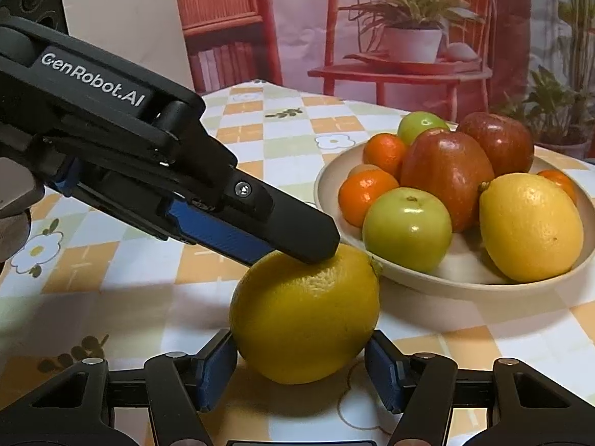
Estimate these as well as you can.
Find the true width of the lemon at [300, 320]. Reply in plain English.
That'd be about 5.1cm.
Give me the direct distance from the lemon at [300, 320] to the green apple at [408, 226]. Reply in plain English.
I get 8.9cm.
Report the depth value at the green apple at [408, 226]. Reply in plain English.
18.0cm.
Could you check which is nearer to the camera, the fruit plate at [467, 268] or the lemon at [300, 320]? Reply in plain English.
It looks like the lemon is nearer.
